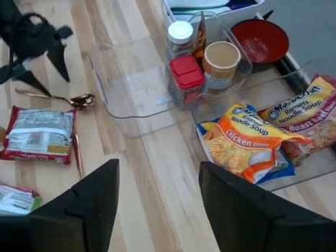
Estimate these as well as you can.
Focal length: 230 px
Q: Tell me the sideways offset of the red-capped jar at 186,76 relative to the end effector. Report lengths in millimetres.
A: Something like 72 mm right.
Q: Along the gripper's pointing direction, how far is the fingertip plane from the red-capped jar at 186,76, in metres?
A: 0.322 m.
